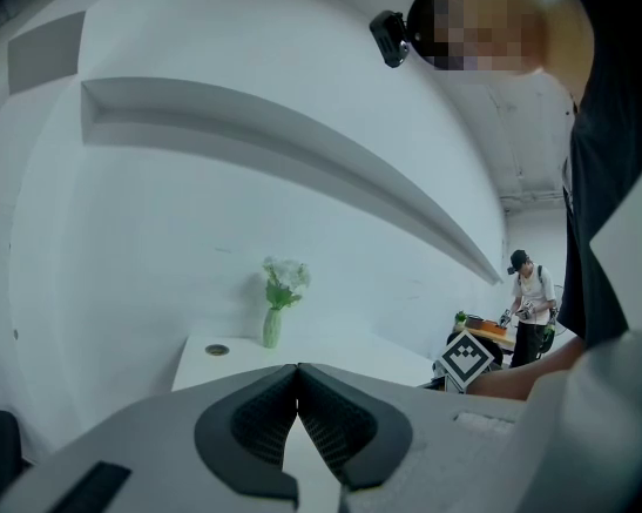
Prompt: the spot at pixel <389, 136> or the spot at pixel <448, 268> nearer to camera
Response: The spot at pixel <389, 136>.

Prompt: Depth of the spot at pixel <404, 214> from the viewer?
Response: 101 cm.

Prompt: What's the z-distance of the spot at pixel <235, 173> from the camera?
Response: 53 cm.

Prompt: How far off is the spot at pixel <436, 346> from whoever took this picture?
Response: 135 cm.

